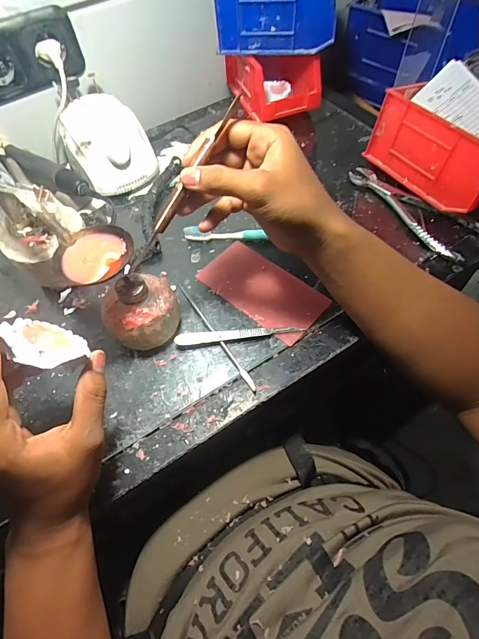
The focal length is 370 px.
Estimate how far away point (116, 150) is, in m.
0.479
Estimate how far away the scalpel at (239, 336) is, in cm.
38.9
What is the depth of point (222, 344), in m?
0.390
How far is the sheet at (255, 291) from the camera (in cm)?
42.7
